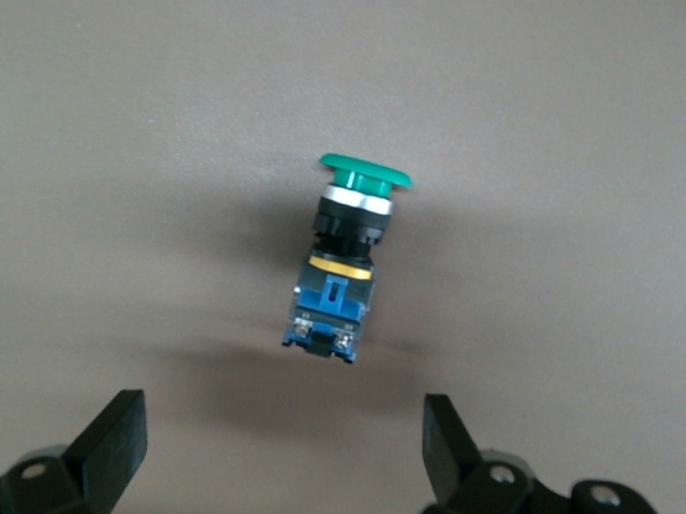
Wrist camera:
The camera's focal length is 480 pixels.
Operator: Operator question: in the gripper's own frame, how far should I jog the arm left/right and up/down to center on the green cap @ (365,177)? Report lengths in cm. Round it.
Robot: Right 3 centimeters and up 8 centimeters
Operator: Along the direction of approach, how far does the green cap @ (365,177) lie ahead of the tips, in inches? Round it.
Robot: Around 1 inch
